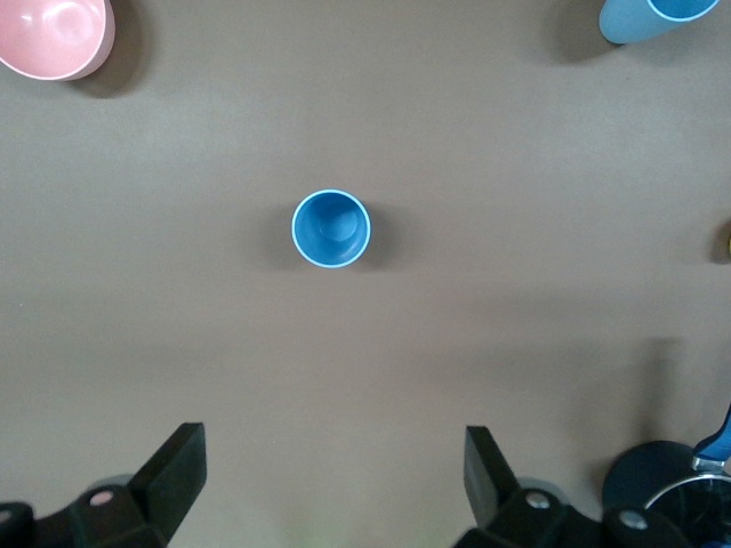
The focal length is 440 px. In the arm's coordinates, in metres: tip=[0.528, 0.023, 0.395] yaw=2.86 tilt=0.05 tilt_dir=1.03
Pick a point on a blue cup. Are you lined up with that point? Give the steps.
Blue cup: pixel (331, 223)
Where the gripper would land: (360, 272)
Error right in the image ≈ -0.034 m
Error up in the image ≈ 0.062 m
Image right, in the arm's axes = (cos(yaw), sin(yaw)) = (cos(2.86), sin(2.86)) = (-0.961, 0.278)
Image up, in the arm's axes = (-sin(yaw), cos(yaw)) = (-0.278, -0.961)
Move = error right × image right + error up × image up = -0.034 × (-0.961, 0.278) + 0.062 × (-0.278, -0.961) = (0.015, -0.069) m
Target = tip + move = (0.528, 0.023) + (0.015, -0.069) = (0.543, -0.046) m
Length of the move = √(0.015² + (-0.069)²) = 0.071 m
Lined up (within 0.02 m)? 0.071 ≥ 0.02, so no
